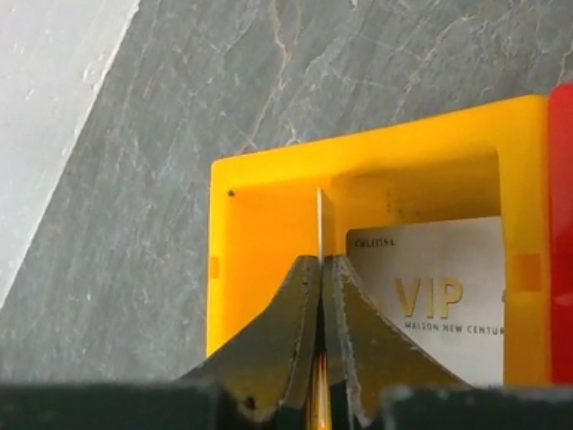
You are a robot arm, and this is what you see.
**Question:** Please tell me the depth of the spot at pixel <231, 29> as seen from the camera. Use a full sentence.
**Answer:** The distance between the lens and the spot at pixel <231, 29> is 359 millimeters.

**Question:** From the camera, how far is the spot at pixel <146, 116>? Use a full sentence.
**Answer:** Looking through the camera, the spot at pixel <146, 116> is about 436 millimeters away.

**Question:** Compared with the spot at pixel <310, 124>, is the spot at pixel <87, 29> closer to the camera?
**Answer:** No.

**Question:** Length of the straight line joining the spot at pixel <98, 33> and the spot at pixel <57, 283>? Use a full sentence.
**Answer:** A string stretched from the spot at pixel <98, 33> to the spot at pixel <57, 283> would measure 212 millimeters.

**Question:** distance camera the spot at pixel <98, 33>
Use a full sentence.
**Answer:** The distance between the lens and the spot at pixel <98, 33> is 474 millimeters.

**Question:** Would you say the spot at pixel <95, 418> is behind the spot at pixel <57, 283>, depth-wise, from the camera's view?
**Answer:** No.

